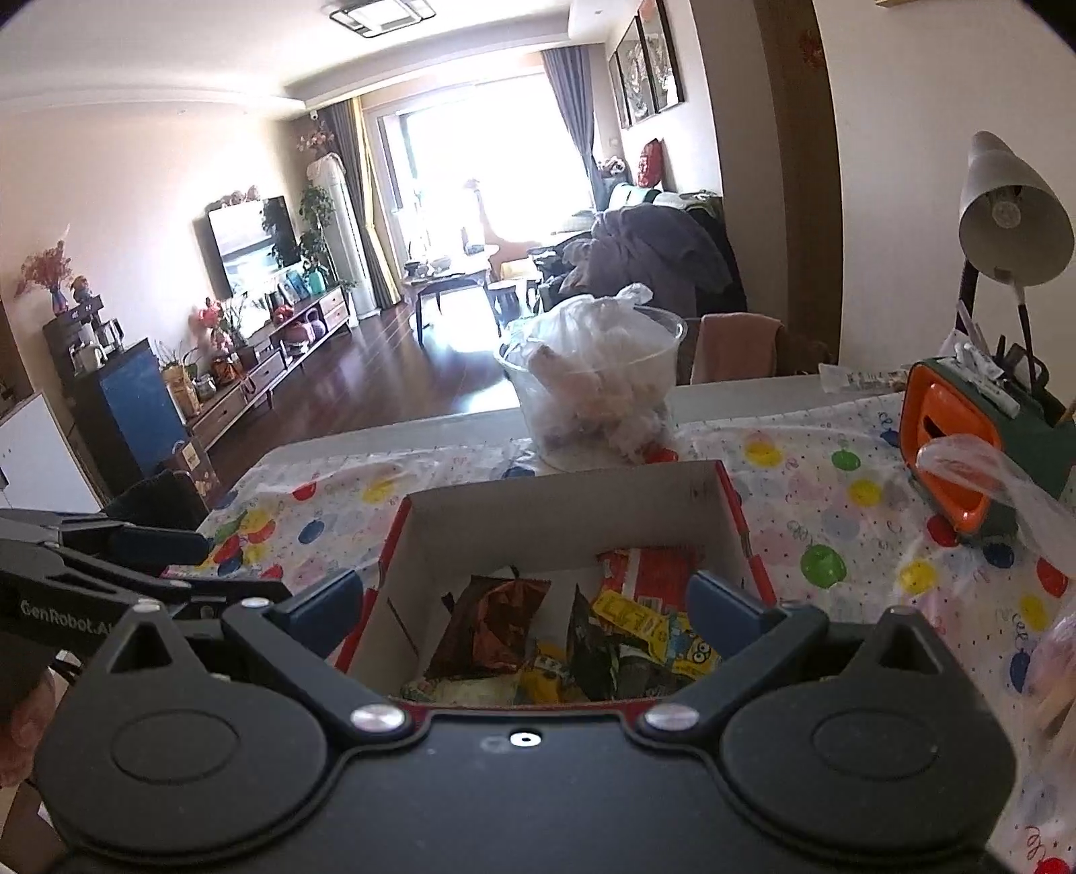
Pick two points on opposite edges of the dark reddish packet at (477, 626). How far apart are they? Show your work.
Actual size ≈ 6.1 cm
Endpoints: (450, 618), (526, 642)
Size in the image = √((526 − 450)² + (642 − 618)²) = 80 px
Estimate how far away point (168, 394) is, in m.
2.130
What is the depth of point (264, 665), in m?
0.065
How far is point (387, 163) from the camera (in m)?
4.194
